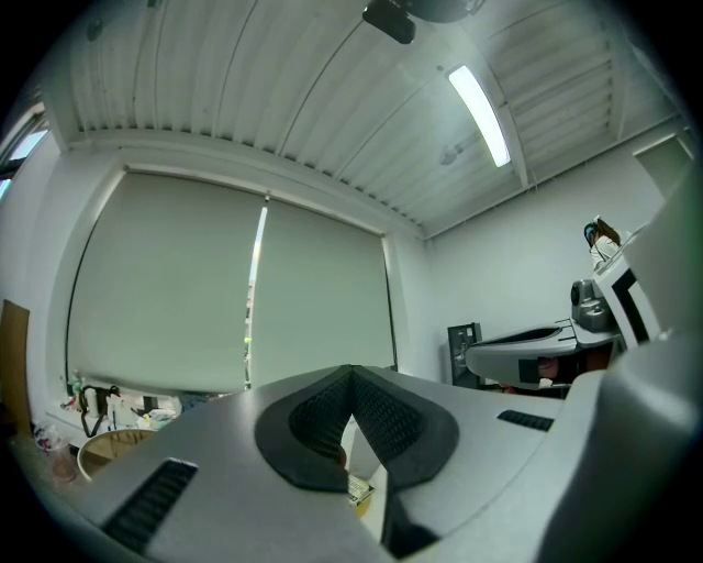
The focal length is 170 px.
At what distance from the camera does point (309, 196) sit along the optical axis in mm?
1786

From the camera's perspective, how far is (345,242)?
211.4 cm

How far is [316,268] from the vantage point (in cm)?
176.4

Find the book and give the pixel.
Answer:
[359,494]

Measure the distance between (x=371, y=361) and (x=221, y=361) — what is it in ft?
5.06

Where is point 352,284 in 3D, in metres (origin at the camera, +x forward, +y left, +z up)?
(1.991, -0.065, -0.003)

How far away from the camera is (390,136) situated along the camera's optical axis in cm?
134.6

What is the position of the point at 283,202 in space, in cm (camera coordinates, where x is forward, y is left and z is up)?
(173.0, 71.6, 93.1)

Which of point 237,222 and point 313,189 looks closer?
point 237,222

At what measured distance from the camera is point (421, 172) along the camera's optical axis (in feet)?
5.76

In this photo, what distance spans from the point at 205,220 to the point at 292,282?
1.02 m

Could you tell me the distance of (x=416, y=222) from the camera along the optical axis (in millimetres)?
2773

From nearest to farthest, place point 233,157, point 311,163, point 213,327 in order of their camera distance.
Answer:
point 213,327, point 233,157, point 311,163

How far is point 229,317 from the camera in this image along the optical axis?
1.16m

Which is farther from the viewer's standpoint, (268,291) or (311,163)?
(311,163)

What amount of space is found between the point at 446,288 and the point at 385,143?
236.8cm

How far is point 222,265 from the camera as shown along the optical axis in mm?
1227

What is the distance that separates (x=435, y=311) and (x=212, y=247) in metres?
3.05
